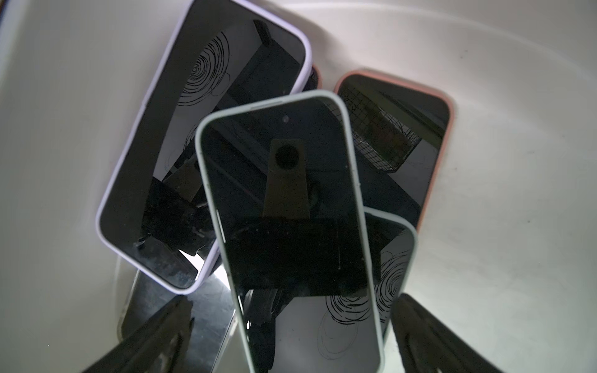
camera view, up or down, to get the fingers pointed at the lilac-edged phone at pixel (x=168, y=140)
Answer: up
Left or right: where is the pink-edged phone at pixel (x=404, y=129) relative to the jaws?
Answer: right
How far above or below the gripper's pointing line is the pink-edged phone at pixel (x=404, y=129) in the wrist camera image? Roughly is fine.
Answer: up by 6 cm
